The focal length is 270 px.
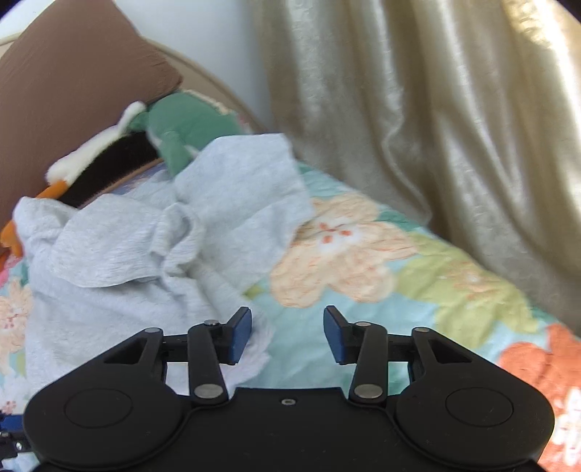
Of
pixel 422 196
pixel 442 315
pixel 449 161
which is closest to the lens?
pixel 442 315

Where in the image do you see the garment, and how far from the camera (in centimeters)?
[145, 254], 19.1 centimeters

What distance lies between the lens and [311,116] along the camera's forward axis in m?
0.564

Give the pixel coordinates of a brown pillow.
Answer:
(73, 73)

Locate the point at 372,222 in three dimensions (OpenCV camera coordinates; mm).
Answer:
(80, -30, 247)

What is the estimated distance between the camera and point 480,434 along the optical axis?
0.036 m

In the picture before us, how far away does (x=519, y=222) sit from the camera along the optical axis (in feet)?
0.889

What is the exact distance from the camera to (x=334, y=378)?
0.164 metres

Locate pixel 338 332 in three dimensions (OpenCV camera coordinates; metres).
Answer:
(0.020, 0.031, 0.104)

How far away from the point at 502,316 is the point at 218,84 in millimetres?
744

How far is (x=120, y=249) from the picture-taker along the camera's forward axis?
191 mm

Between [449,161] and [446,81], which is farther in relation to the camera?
[449,161]

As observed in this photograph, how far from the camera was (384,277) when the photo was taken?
0.676 feet

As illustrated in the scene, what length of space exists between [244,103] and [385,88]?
45.3cm

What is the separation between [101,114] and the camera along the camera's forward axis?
0.328m

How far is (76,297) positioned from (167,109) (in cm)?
29.4

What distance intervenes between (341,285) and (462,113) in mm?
287

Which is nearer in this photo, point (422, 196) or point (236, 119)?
point (236, 119)

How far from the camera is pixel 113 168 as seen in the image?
1.238ft

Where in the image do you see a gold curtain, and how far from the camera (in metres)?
[435,127], 0.324 metres
